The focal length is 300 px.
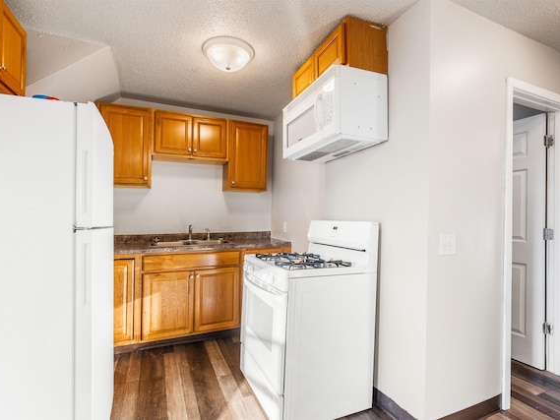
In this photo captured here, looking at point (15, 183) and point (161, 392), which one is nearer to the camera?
point (15, 183)

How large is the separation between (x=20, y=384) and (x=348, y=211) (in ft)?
6.38

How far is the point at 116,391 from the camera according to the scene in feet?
6.71

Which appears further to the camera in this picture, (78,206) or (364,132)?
(364,132)

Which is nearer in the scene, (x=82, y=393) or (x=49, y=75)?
(x=82, y=393)

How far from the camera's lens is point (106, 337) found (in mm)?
1605

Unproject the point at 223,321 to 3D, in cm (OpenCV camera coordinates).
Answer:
(-54, 107, 293)

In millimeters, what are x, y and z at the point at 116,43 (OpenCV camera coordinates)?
(-1142, -1166, 2151)

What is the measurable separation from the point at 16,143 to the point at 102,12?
1129 mm

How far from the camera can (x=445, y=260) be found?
1.64m

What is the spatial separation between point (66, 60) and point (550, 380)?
4135 mm

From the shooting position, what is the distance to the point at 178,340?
9.31 feet

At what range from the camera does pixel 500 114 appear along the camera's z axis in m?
1.84

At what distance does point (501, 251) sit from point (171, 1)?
245 cm

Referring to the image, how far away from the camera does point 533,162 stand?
2.32 meters

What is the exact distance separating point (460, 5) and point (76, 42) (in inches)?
96.6

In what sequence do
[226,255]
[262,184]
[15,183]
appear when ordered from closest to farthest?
[15,183], [226,255], [262,184]

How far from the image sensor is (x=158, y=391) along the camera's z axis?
204 centimetres

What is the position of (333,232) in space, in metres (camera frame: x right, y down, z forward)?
(0.39, 0.17, 2.21)

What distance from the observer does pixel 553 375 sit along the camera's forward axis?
219cm

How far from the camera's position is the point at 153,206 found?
3300mm

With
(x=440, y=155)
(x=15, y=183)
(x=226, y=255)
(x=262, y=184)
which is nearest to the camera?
(x=15, y=183)

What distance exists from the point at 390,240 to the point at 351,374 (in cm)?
83
